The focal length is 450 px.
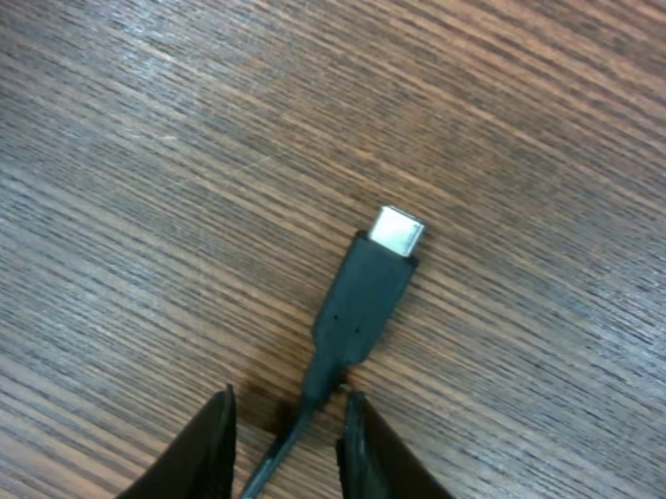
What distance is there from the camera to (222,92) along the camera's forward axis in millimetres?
80

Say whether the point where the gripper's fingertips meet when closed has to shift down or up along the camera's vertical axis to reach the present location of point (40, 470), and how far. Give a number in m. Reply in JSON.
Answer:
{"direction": "down", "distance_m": 0.022}

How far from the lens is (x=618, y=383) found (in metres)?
0.092

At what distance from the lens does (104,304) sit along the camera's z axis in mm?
94

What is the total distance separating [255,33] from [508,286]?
6.5 centimetres

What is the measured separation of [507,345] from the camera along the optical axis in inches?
3.58

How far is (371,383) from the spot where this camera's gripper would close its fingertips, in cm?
1.8

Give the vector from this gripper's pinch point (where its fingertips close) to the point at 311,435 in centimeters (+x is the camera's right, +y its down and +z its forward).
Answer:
(0.4, 0.7, 0.5)

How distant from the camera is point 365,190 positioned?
0.275 feet

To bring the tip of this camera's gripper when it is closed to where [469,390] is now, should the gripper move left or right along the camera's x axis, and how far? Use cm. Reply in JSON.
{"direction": "right", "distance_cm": 3.7}

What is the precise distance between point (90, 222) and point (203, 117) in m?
0.033

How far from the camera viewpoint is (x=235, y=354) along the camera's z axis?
0.095m

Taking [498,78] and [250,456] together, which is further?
[250,456]

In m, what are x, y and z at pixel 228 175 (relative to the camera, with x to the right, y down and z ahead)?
(-0.020, -0.014, 0.084)

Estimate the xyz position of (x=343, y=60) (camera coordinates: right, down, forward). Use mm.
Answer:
(2, -33, 78)

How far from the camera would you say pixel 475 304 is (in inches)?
3.50

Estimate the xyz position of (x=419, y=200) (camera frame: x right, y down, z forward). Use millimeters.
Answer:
(16, -9, 84)

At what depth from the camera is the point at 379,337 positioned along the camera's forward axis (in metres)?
0.092

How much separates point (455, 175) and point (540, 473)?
0.066 meters

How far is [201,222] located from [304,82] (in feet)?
0.108

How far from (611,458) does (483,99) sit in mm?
77

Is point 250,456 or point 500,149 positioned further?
point 250,456

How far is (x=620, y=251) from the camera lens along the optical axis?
8.5 centimetres

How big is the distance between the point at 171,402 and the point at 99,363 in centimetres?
1.9
